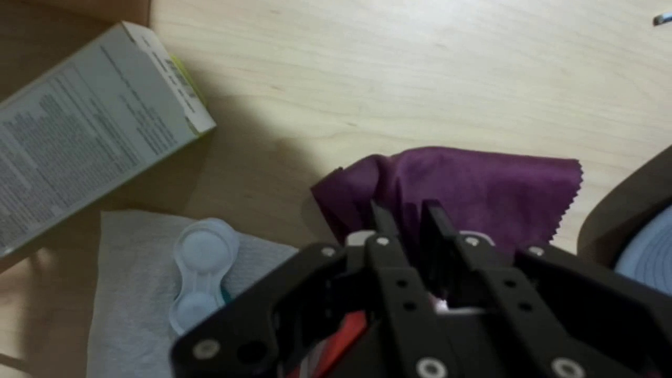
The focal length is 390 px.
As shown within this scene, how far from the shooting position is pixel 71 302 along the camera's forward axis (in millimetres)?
212

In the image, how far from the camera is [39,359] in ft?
0.72

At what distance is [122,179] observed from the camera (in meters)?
0.16

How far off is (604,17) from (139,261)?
0.859ft

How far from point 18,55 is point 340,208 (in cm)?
16.7

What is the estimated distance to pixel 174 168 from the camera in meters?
0.20

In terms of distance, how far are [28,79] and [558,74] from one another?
255 millimetres

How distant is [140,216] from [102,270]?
0.04m

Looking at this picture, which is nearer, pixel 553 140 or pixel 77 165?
pixel 77 165

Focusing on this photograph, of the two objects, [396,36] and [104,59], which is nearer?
[104,59]

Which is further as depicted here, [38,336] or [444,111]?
[38,336]

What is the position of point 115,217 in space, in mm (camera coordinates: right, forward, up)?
(-113, 195, -14)

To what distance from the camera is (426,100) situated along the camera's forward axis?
0.19 meters

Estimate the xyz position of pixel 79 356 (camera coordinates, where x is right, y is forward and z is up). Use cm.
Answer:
(-14.8, 22.1, -9.6)

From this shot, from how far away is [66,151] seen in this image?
15.8 cm

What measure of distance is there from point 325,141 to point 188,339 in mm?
127

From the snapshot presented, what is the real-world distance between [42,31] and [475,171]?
21.1 cm

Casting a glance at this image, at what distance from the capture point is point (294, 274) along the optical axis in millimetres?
108

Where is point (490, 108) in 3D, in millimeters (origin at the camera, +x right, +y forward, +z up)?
(76, 194, 41)

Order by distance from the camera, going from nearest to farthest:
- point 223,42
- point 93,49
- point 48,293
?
point 93,49 < point 223,42 < point 48,293

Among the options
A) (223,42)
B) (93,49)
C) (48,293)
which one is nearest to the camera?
(93,49)

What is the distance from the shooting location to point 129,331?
0.705 feet

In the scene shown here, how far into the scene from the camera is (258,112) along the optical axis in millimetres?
190
